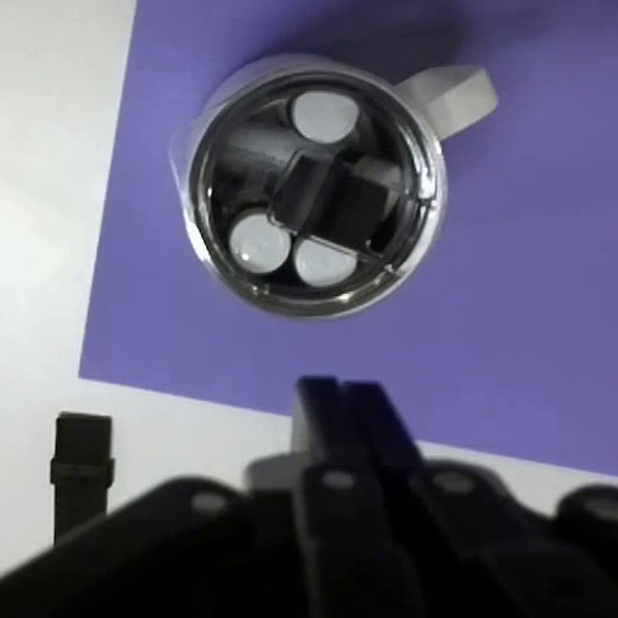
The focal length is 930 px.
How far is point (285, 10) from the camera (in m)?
0.382
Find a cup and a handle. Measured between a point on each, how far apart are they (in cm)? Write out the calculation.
Cup: at (308, 150), depth ≈ 30.6 cm
Handle: at (450, 93), depth ≈ 31.7 cm
Difference across the image ≈ 5.4 cm
Depth difference = 31.7 - 30.6 = 1.1 cm
Distance = √(difference across the image² + depth difference²) = √(5.4² + 1.1²) = 5.5 cm
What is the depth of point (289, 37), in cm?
38.6
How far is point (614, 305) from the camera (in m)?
0.421
